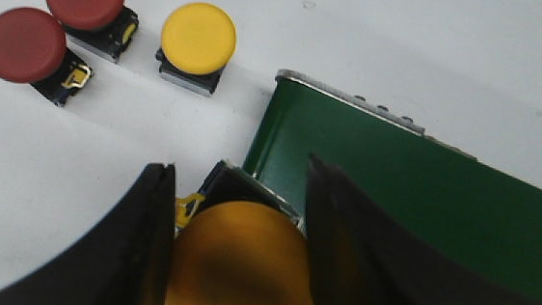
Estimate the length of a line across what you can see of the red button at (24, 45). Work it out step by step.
True size ≈ 3.7 cm
Edges: (24, 8), (24, 82)
Size in the image = 82 − 8 = 74 px
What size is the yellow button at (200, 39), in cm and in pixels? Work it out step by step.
True size ≈ 3.8 cm
Edges: (161, 39), (235, 39)
Size in the image = 235 − 161 = 74 px
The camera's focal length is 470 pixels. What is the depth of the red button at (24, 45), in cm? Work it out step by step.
Distance from the camera = focal length × true size / size in the image = 470 × 3.7 / 74 = 23.5 cm
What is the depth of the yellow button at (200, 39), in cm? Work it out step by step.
Distance from the camera = focal length × true size / size in the image = 470 × 3.8 / 74 = 24.1 cm
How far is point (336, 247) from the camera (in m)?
0.098
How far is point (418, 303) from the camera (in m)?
0.065
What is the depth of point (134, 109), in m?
0.304
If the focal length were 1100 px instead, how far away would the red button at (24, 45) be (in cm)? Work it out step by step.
Distance from the camera = focal length × true size / size in the image = 1100 × 3.7 / 74 = 55.0 cm
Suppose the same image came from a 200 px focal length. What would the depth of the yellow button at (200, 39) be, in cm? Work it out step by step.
Distance from the camera = focal length × true size / size in the image = 200 × 3.8 / 74 = 10.3 cm
